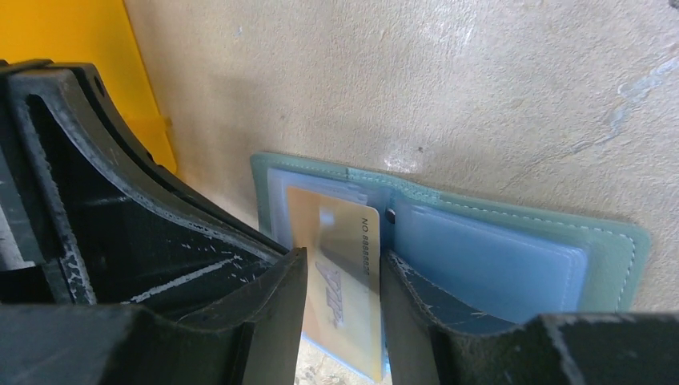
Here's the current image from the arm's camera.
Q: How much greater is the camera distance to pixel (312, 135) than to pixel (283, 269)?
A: 4.4cm
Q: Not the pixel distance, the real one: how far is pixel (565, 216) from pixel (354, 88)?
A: 8.6cm
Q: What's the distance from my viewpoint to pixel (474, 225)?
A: 11.9cm
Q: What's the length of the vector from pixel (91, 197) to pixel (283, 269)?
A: 6.4cm
